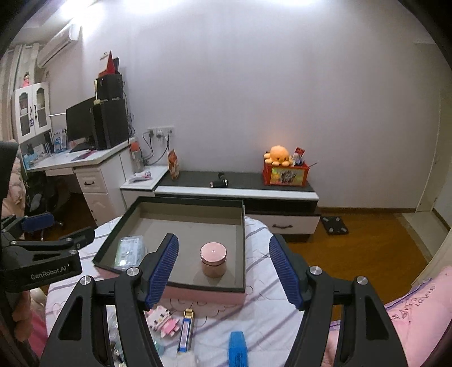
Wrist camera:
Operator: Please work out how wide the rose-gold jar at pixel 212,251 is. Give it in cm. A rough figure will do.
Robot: Somewhere near 4 centimetres.
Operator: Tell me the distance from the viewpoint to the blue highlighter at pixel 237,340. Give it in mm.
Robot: I'd estimate 179 millimetres.
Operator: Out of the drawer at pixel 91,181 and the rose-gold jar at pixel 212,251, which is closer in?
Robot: It's the rose-gold jar.
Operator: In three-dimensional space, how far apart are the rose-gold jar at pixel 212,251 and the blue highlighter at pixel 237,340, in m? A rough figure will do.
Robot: 0.16 metres
